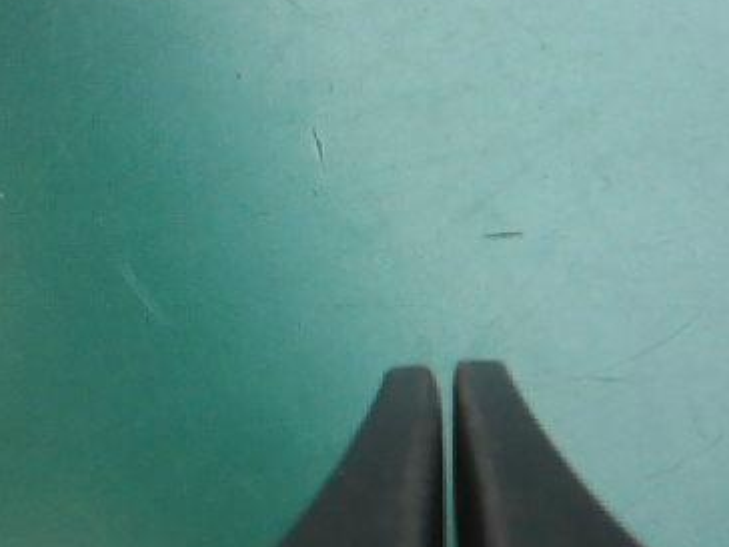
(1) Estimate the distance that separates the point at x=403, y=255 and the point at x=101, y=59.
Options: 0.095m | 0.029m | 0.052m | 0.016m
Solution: 0.095m
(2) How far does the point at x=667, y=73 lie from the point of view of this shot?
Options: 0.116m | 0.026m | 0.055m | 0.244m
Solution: 0.244m
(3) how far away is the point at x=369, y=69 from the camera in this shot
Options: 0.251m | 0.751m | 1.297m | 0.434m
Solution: 0.251m
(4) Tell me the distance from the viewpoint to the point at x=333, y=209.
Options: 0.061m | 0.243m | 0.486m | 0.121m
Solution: 0.243m
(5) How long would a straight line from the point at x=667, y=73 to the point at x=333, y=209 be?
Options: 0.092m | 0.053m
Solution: 0.092m
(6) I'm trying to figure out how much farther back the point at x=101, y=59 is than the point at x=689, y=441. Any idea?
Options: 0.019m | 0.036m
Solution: 0.036m
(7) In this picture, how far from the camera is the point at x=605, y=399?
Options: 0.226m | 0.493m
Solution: 0.226m
